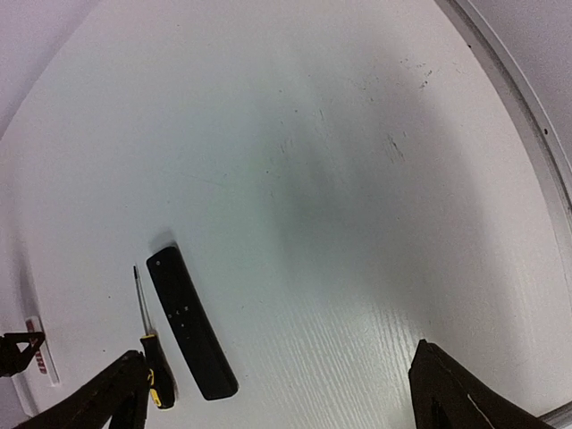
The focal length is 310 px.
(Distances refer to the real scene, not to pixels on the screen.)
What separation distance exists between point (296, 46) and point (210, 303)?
238 mm

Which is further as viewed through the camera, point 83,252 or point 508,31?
point 83,252

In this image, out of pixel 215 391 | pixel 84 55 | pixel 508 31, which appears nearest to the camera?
pixel 508 31

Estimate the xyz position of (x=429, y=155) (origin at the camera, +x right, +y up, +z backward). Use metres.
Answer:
(0.105, 0.042, -0.196)

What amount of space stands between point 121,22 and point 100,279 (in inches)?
14.06

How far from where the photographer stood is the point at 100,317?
33.3cm

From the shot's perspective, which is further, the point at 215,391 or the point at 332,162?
the point at 215,391

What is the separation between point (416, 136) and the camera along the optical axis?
200mm

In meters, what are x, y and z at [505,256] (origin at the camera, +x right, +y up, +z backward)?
(0.157, -0.028, -0.173)

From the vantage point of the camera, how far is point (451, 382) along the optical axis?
64 millimetres

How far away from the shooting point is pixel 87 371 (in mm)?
354

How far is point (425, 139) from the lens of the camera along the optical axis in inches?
7.77

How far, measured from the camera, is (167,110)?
29.2cm

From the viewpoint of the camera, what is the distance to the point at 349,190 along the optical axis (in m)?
0.219

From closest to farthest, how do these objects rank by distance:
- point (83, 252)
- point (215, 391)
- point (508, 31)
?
point (508, 31) < point (215, 391) < point (83, 252)

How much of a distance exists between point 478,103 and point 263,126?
0.171 metres

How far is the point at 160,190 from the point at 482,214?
0.925 ft

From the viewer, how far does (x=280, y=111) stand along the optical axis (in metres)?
0.242

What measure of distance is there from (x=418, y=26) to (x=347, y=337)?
0.251 m

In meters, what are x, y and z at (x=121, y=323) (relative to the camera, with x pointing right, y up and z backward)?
(-0.186, -0.128, -0.315)

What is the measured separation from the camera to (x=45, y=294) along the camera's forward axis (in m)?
0.403

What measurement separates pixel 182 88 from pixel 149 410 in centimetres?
37.4

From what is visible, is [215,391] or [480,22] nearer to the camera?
[480,22]
